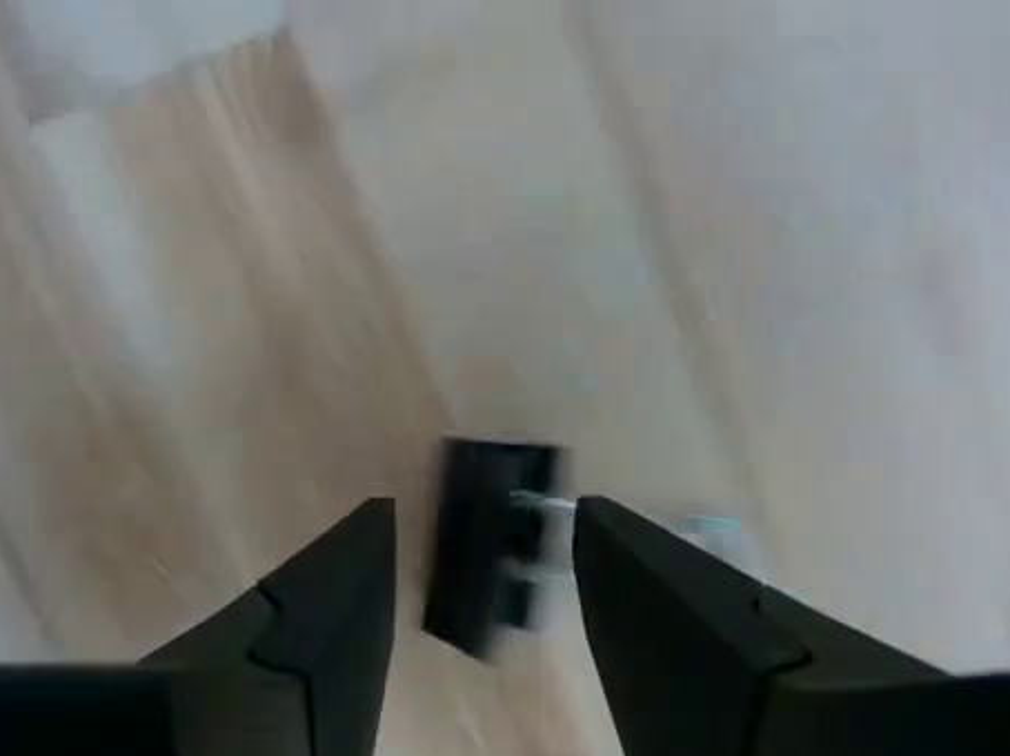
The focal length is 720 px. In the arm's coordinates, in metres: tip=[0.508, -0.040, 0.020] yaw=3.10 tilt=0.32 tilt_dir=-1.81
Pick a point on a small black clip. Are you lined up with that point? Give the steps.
Small black clip: pixel (492, 570)
Going straight down, the gripper lands at: (482, 520)
Offset right in the image: about 0.001 m
Offset up in the image: about -0.008 m
Image right, in the arm's axes = (cos(yaw), sin(yaw)) = (cos(3.10), sin(3.10)) = (-0.999, 0.042)
Image up, in the arm's axes = (-sin(yaw), cos(yaw)) = (-0.042, -0.999)
Move = offset right * image right + offset up * image up = 0.001 * (-0.999, 0.042) + (-0.008) * (-0.042, -0.999) = (-0.001, 0.008) m
Goal = tip + move = (0.508, -0.040) + (-0.001, 0.008) = (0.507, -0.032) m
Distance to move = sqrt((-0.001)^2 + 0.008^2) = 0.008 m
Lined up (within 0.02 m)? 0.008 < 0.02, so yes
